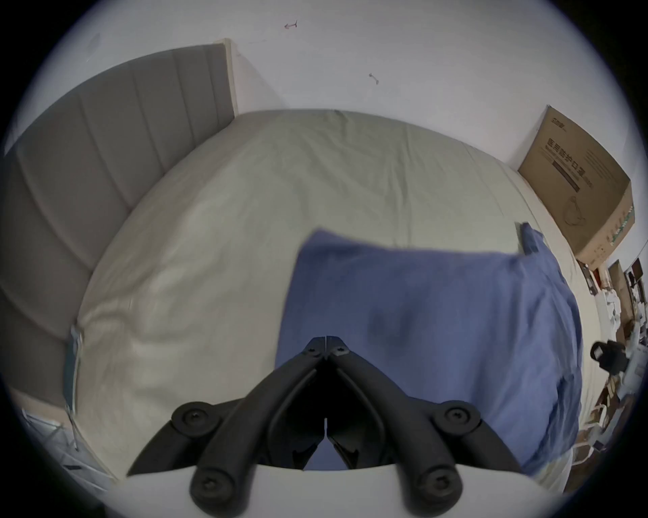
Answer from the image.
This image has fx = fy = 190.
distance camera the surface at x=276, y=180
Use millimeters. Format: JSON

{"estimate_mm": 312}

camera to the surface at x=302, y=299 distance pls
Use millimeters. Format: JSON

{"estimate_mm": 197}

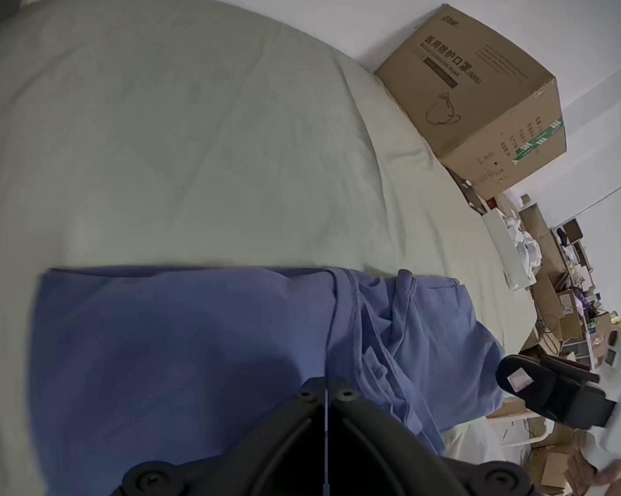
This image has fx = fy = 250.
distance camera the surface at x=352, y=210
Use millimeters. Format: JSON

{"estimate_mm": 275}

camera to the surface at x=327, y=174 distance pls
Use millimeters. Format: JSON

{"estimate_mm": 283}

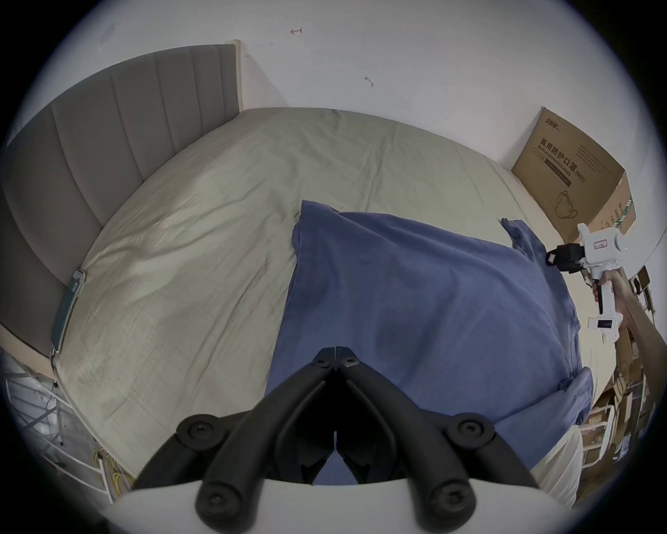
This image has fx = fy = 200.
distance camera the surface at x=284, y=267
Use millimeters. Format: JSON

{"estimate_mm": 220}

camera to the surface at x=476, y=192 distance pls
Use millimeters. Format: JSON

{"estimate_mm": 409}

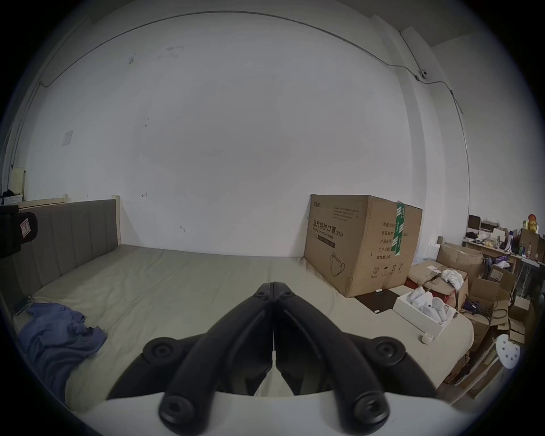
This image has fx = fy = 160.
distance camera the surface at x=280, y=160
Use millimeters. Format: JSON

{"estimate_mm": 1116}

camera to the surface at x=297, y=108 distance pls
Use millimeters. Format: JSON

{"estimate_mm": 1085}

